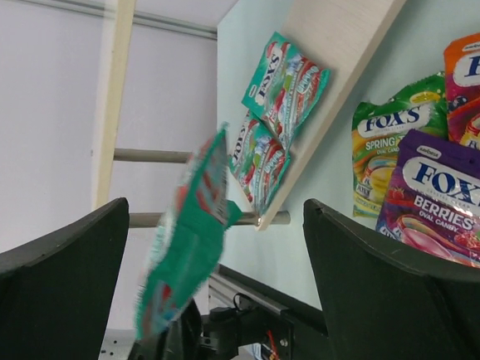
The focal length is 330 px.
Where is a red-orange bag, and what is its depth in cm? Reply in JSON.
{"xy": [462, 86], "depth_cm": 30.3}
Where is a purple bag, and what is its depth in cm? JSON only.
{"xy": [434, 193], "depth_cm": 31.5}
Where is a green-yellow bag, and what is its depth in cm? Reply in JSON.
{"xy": [380, 149], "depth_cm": 40.0}
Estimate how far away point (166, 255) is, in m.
0.18
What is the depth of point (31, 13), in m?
0.82
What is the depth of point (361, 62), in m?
0.39
